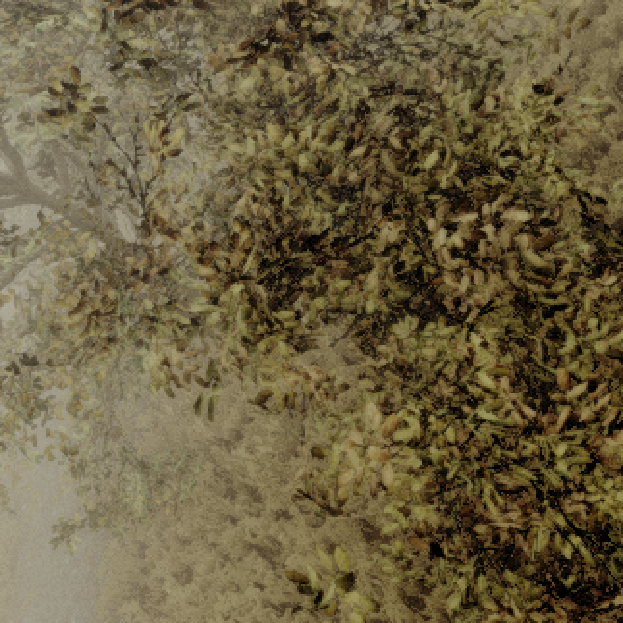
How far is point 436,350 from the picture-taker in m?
4.05

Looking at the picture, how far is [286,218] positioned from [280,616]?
6472 millimetres

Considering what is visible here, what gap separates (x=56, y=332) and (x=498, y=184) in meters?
5.26

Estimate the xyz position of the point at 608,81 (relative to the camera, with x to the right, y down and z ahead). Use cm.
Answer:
(422, -341, 985)

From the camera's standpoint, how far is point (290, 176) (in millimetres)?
3969

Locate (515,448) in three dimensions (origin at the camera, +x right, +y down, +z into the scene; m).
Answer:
(1.25, 0.86, 4.33)

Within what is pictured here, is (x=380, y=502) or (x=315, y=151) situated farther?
(x=380, y=502)

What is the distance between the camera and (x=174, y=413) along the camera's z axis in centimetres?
1173

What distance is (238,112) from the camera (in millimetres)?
5150

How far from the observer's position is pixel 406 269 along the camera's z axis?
3.41 metres

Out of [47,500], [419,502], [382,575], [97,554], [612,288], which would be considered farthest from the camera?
[47,500]

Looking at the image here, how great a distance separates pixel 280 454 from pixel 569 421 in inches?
289

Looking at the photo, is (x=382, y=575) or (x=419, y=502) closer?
(x=419, y=502)

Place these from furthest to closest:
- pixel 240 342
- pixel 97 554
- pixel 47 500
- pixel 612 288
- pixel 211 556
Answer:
pixel 47 500
pixel 97 554
pixel 211 556
pixel 612 288
pixel 240 342

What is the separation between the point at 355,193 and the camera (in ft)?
16.0

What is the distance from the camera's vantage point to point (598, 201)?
14.1ft

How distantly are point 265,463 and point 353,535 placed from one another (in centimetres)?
184

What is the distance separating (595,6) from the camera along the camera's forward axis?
11.1 m

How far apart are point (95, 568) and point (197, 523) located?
3.50m

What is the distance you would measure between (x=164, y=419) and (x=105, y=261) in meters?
6.83

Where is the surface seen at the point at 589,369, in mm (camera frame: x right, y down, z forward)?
(1342, 274, 3440)

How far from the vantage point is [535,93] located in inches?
161

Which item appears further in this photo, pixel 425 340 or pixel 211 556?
pixel 211 556
